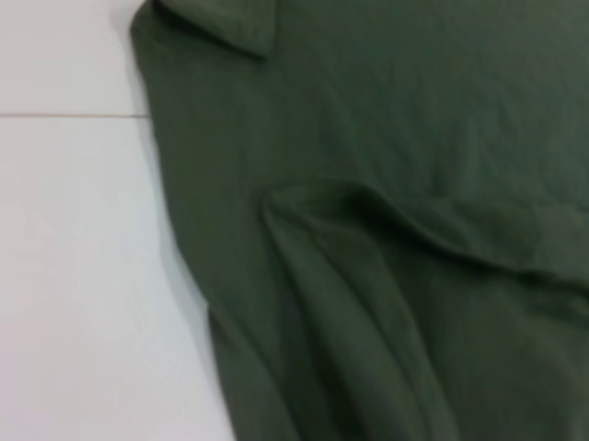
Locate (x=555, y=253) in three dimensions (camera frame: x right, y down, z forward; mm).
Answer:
(160, 18, 340)

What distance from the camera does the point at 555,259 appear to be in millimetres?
337

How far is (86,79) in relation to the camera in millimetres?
310

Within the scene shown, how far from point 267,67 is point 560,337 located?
232mm

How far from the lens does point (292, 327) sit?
10.33 inches

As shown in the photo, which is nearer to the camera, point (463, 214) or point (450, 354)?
point (450, 354)

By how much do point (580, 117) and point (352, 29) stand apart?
0.601ft

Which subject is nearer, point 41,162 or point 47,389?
point 47,389

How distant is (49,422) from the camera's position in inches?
8.63

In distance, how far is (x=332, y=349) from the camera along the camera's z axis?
26.1 cm

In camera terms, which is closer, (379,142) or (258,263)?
(258,263)

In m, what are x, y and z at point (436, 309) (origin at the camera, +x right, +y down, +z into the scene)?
(0.077, 0.045, 0.294)

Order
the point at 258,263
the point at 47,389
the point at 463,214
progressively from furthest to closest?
the point at 463,214 → the point at 258,263 → the point at 47,389

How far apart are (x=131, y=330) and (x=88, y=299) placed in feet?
0.076

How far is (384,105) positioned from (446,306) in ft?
0.462

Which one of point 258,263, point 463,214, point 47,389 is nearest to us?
point 47,389

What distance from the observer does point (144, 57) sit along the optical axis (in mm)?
331

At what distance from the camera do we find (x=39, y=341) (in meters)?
0.234

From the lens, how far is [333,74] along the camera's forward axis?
1.207ft

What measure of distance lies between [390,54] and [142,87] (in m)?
0.177

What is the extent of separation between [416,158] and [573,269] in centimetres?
11.4

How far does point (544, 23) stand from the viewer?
18.63 inches

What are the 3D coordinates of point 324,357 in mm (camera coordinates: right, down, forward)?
(16, 62, 258)
